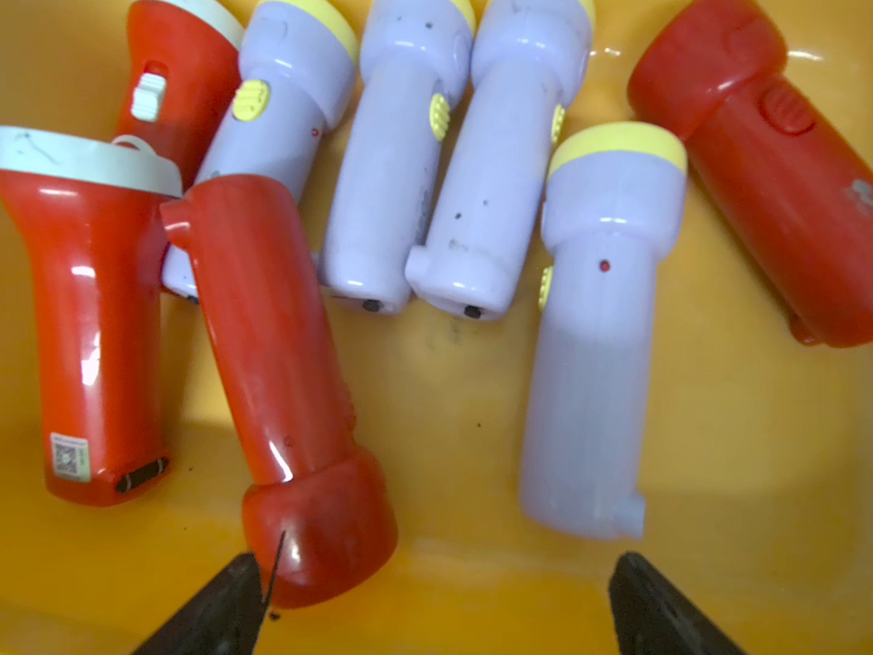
hand-cam up/down offset from the gripper axis to the red flashlight located at (860, 276) (millimetres; count up as positive):
51
forward TCP travel left to the red flashlight located at (860, 276) (millimetres):
62
the red flashlight located at (860, 276) lateral offset from jaws (millimetres; positive means right):
131
